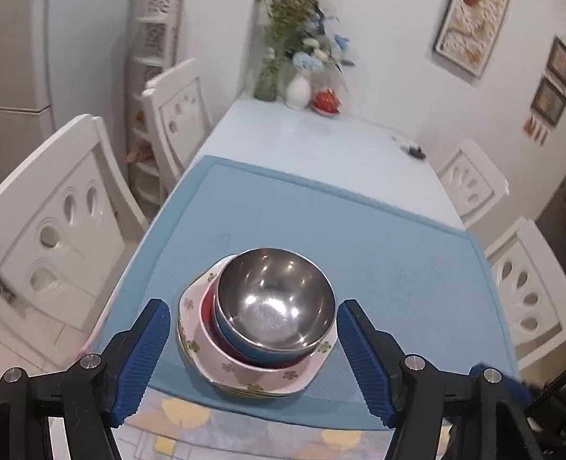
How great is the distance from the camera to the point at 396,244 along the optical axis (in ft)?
1.82

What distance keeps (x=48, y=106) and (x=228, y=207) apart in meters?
0.72

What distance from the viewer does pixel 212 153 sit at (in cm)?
63.9

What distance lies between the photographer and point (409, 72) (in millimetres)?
923

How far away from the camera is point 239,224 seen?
1.579ft

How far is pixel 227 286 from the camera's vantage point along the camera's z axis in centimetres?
25.3

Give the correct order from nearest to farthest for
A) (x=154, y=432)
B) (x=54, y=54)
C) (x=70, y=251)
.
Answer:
1. (x=154, y=432)
2. (x=70, y=251)
3. (x=54, y=54)

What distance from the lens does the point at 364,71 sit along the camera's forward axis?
949mm

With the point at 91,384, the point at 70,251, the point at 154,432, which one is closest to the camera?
the point at 91,384

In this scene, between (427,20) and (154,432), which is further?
(427,20)

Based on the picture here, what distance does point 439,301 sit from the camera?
1.562ft

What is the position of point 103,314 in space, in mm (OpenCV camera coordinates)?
(-229, 111, 313)

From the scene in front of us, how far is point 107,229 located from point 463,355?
665 millimetres

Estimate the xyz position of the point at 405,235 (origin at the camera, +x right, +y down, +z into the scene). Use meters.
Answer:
(0.264, 0.012, 0.585)

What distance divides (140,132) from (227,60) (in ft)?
1.65

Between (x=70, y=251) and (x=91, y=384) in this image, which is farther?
(x=70, y=251)

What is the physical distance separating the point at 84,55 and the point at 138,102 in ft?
1.20

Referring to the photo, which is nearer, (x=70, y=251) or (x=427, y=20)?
(x=70, y=251)

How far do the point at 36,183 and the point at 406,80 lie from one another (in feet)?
3.82

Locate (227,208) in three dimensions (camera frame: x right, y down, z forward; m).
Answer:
(-0.097, -0.037, 0.499)

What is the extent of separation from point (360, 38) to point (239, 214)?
840 mm

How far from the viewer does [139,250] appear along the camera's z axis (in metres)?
0.40

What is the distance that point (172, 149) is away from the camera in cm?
64.4
